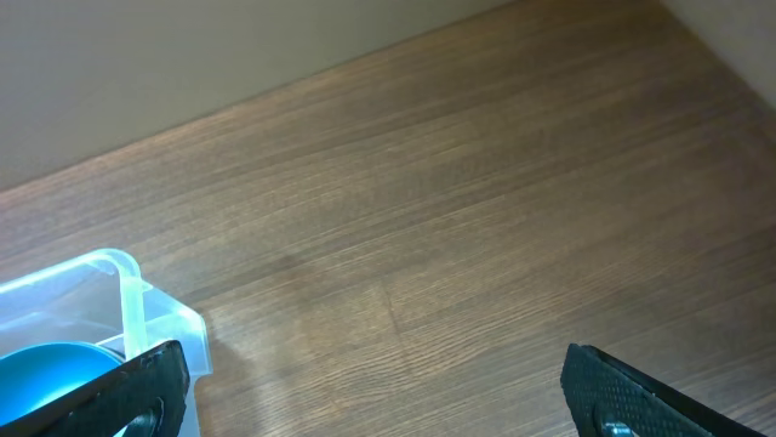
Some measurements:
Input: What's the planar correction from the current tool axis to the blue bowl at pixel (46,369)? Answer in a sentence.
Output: To line the gripper up with the blue bowl at pixel (46,369) in its own frame, it should move 29 centimeters to the left and 18 centimeters down.
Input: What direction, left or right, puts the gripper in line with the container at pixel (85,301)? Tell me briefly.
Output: left
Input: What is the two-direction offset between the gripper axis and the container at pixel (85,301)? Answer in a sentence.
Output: Go 24 centimeters to the left and 12 centimeters down.
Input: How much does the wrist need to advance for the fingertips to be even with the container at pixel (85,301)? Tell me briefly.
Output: Still 19 centimeters.
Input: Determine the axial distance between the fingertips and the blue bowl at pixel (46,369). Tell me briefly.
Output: Close to 17 centimeters.
